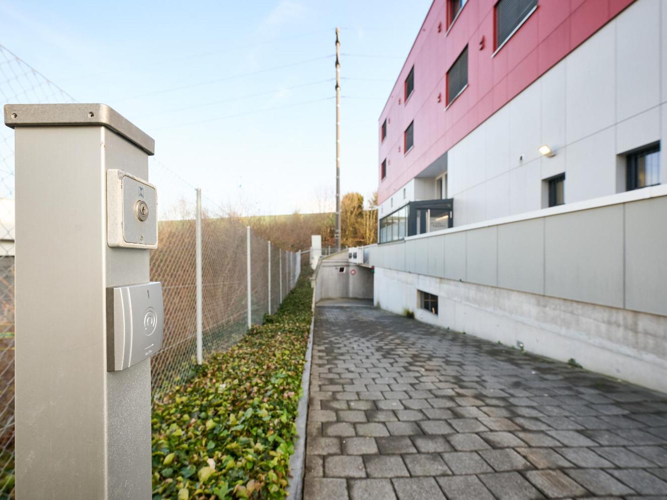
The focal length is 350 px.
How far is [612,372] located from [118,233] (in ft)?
18.6

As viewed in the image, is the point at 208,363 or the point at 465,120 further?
the point at 465,120

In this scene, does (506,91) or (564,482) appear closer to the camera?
(564,482)

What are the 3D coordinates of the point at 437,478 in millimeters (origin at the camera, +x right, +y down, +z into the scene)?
(708, 1551, 2341)

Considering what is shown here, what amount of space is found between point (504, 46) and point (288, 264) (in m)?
11.6

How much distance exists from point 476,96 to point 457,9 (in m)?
5.28

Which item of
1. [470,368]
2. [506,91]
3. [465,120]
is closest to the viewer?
[470,368]

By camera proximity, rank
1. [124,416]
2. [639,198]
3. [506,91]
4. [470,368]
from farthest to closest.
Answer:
[506,91] > [470,368] > [639,198] > [124,416]

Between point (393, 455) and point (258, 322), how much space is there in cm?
575

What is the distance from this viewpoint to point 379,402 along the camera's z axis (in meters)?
3.73

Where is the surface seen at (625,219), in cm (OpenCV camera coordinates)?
(362, -37, 421)

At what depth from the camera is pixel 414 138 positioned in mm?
18358

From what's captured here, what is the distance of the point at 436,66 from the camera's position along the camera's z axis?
15.3 meters

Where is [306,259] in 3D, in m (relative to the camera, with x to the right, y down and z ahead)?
(-2.50, 0.94, 33.60)

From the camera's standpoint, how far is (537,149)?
833 centimetres

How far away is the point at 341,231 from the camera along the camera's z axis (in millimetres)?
43771

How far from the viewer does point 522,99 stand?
29.5 ft

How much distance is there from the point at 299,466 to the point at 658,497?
2.29m

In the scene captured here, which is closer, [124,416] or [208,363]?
[124,416]

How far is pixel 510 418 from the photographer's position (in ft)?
10.7

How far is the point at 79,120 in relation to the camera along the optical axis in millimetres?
1121

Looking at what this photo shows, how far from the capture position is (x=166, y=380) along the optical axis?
366 centimetres

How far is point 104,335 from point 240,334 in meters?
5.49
